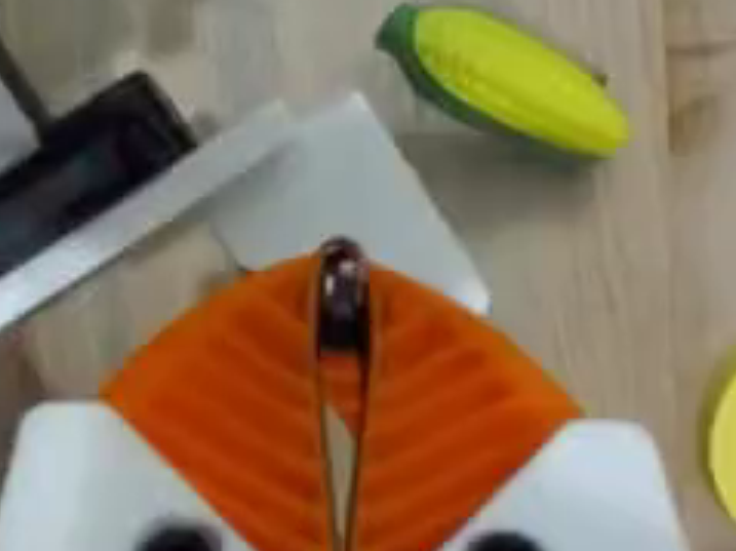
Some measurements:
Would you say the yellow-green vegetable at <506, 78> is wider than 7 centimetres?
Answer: No.
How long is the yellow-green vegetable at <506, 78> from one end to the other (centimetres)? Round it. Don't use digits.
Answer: Nine centimetres.
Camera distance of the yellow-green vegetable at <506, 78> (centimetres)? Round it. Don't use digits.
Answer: Thirty-seven centimetres.
